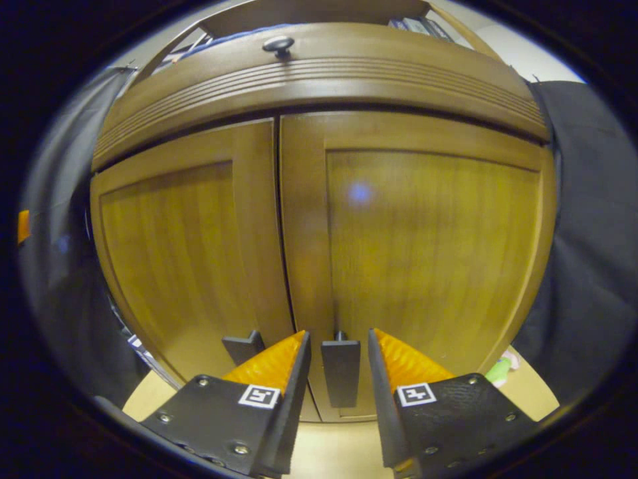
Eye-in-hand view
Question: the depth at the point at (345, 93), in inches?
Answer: 4.5

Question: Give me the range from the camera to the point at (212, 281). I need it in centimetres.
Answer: 16.3

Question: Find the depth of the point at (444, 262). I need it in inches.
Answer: 5.6

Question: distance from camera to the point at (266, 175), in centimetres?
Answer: 13.4

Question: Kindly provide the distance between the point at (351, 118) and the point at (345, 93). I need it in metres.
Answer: 0.024

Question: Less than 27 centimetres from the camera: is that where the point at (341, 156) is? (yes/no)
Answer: Yes

